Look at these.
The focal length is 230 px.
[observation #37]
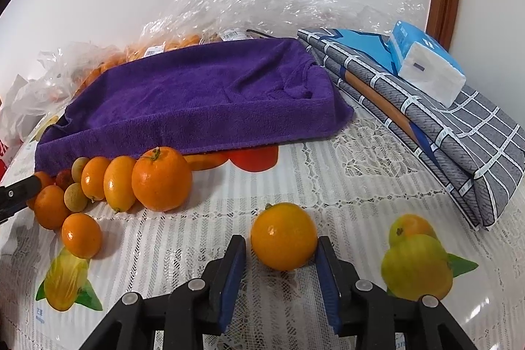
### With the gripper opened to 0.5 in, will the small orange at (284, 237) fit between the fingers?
no

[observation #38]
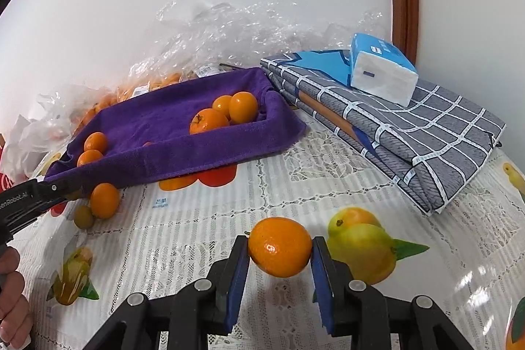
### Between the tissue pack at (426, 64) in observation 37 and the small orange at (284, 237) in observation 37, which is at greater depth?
the tissue pack

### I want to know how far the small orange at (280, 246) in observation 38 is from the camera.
4.0 in

